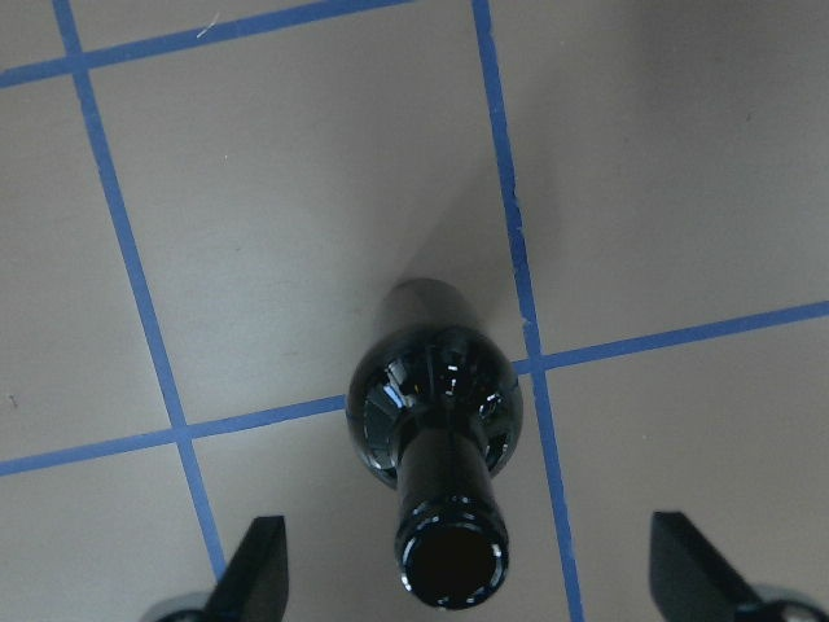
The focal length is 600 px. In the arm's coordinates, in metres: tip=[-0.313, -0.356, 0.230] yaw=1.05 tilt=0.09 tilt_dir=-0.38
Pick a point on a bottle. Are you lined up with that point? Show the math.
Bottle: pixel (433, 411)
Spot straight below the gripper: (464, 528)
Error right in the image ≈ -0.006 m
Error up in the image ≈ 0.012 m
Image right, in the arm's axes = (cos(yaw), sin(yaw)) = (cos(1.05), sin(1.05)) = (0.498, 0.867)
Image up, in the arm's axes = (-sin(yaw), cos(yaw)) = (-0.867, 0.498)
Move = error right · image right + error up · image up = -0.006 · (0.498, 0.867) + 0.012 · (-0.867, 0.498) = (-0.013, 0.001) m
New position = tip + move = (-0.313, -0.356) + (-0.013, 0.001) = (-0.326, -0.355) m
Distance to move = √((-0.013)² + 0.001²) = 0.013 m
Lined up (within 0.02 m)? 0.013 < 0.02, so yes
